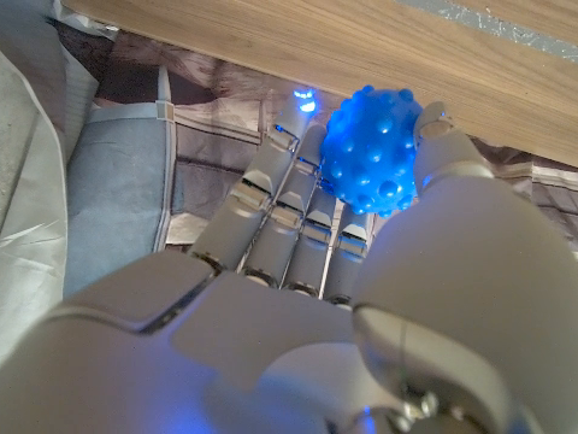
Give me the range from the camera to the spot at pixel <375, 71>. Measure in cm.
37
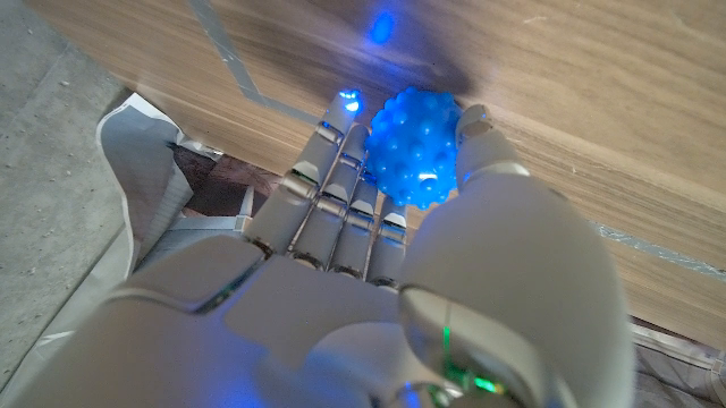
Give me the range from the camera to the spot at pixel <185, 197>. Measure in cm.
46
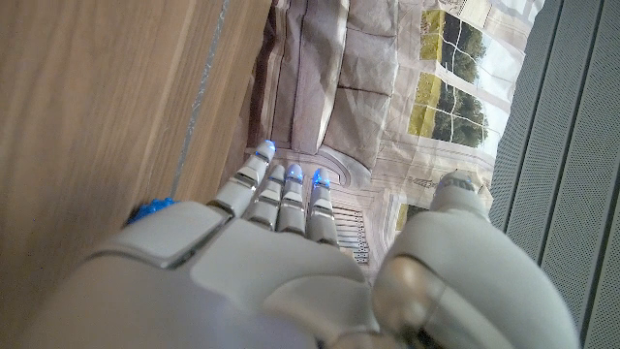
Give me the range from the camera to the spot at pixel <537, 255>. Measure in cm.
109
